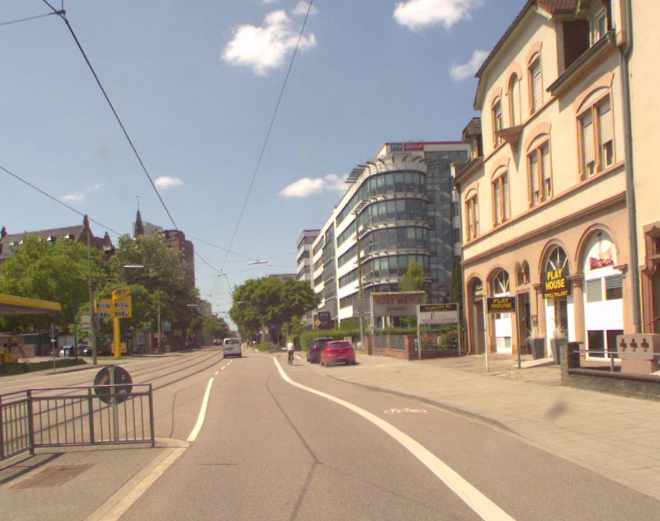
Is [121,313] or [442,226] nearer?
[121,313]

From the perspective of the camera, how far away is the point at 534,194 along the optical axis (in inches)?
961

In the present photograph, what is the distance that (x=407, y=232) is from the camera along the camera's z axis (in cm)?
6897

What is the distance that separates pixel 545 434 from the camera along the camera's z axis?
9.02 m

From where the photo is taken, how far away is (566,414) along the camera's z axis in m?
10.2

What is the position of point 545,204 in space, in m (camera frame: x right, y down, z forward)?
(7.66, -1.88, 23.04)

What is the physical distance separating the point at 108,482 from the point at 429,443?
4415 millimetres

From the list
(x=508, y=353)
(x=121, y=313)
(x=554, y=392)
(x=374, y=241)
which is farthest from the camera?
(x=374, y=241)

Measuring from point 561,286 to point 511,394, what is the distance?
31.3 ft

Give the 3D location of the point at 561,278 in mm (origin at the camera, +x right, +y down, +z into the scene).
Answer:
(7937, 711, 21856)

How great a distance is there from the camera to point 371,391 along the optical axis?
16816mm

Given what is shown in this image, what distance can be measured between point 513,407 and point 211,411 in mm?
6093

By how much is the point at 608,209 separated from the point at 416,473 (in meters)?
14.7

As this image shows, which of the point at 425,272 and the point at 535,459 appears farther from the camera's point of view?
the point at 425,272

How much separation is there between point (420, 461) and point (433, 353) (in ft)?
84.5

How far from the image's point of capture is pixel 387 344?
3863cm

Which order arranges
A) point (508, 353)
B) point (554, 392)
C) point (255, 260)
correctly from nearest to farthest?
point (554, 392) → point (508, 353) → point (255, 260)

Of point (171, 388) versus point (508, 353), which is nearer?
point (171, 388)

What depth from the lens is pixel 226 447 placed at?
805 centimetres

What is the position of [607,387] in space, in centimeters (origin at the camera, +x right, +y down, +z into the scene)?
(574, 267, 1294)

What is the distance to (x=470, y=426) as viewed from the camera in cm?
993

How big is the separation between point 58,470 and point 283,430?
3.73m

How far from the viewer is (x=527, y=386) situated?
14.4 meters
